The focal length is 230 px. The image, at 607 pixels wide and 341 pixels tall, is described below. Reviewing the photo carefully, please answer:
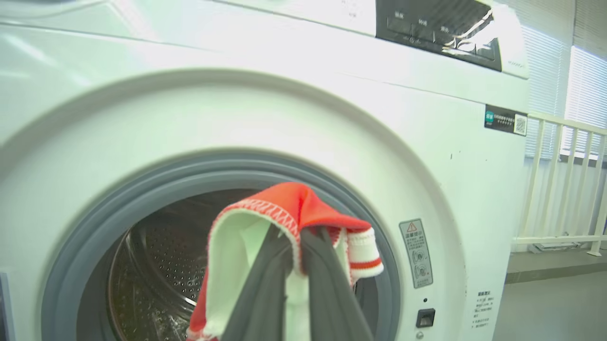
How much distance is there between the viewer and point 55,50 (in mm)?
134

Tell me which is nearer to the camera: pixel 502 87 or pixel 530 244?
pixel 502 87

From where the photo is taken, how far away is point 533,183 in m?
1.13

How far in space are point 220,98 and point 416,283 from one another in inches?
9.97

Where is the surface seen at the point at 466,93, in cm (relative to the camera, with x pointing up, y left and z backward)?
(6.9, -15.7, -21.7)

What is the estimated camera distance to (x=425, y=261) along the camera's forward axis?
0.759 feet

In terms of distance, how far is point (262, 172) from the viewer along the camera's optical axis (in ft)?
0.58

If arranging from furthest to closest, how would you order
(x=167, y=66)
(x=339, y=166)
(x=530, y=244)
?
(x=530, y=244)
(x=339, y=166)
(x=167, y=66)

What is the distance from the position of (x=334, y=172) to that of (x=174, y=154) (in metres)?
0.12

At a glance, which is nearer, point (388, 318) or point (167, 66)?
point (167, 66)

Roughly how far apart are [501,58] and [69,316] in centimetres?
44.9

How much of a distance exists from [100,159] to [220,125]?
0.08 m

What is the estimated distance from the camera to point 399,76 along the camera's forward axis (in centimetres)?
19.6

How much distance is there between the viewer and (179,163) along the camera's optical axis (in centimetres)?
16.1

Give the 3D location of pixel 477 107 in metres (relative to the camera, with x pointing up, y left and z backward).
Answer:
(0.057, -0.170, -0.220)

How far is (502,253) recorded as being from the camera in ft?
0.79

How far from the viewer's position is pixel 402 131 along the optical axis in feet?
0.65

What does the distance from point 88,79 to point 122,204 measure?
0.08 m

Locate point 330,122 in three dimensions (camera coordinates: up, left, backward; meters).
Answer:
(0.035, -0.023, -0.189)

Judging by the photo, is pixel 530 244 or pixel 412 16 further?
pixel 530 244

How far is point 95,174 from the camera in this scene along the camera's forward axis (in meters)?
0.15

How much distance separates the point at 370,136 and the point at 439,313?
0.21 m

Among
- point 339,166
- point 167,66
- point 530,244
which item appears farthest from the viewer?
point 530,244
